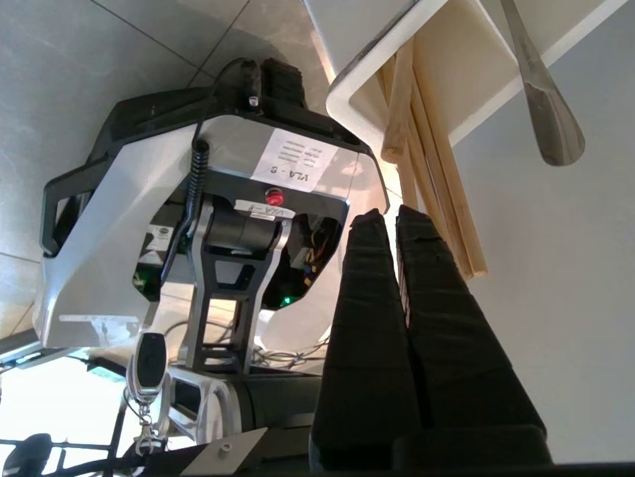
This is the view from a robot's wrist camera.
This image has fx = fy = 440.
Input: Next, the distance between the spot at (x=51, y=270) and the spot at (x=494, y=47). Measure in millimetres. Reply in plain English.
Output: I get 767 mm.
Input: How far is the spot at (x=526, y=122) from where the picture was taken in millimetres? Reply in plain English.
Output: 220 mm or so.
Input: distance from camera to the spot at (x=613, y=279) in millimetres? Reply in plain English.
Output: Around 175 mm.
